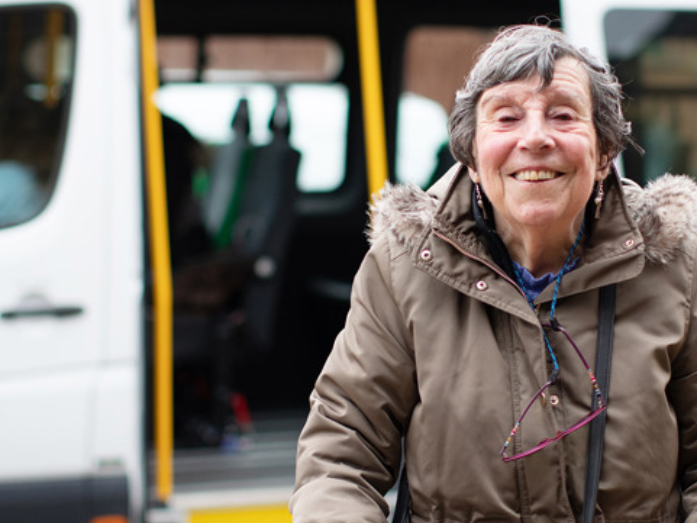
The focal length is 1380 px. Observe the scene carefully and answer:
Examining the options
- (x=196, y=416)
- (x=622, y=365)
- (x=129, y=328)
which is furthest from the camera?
(x=196, y=416)

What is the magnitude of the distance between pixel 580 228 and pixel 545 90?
257 mm

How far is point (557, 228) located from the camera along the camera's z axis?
2144 mm

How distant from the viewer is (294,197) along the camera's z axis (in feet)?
20.0

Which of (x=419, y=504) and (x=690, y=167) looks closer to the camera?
(x=419, y=504)

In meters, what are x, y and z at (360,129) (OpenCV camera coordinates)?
(0.06, -0.66, 7.00)

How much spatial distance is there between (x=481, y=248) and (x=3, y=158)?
101 inches

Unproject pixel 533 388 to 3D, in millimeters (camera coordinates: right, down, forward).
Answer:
(278, 191, 2058)

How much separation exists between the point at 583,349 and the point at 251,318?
393 cm

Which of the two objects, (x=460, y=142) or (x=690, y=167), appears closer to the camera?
(x=460, y=142)

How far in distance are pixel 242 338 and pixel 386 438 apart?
3.92m

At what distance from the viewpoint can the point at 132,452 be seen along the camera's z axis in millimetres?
4250

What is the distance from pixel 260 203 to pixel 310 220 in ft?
3.12

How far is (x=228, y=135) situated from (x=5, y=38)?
7.78 ft

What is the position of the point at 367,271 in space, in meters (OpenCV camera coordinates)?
(0.03, 0.02, 2.22)

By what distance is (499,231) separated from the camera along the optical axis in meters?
2.22

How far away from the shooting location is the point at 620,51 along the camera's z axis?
15.6 ft

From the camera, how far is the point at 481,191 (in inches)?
87.2

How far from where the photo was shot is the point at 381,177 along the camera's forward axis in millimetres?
4582

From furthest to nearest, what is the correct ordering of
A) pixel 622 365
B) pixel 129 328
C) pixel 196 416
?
pixel 196 416 > pixel 129 328 > pixel 622 365

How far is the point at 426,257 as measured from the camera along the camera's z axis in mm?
2146

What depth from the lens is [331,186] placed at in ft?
23.1

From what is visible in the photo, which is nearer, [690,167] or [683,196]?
[683,196]
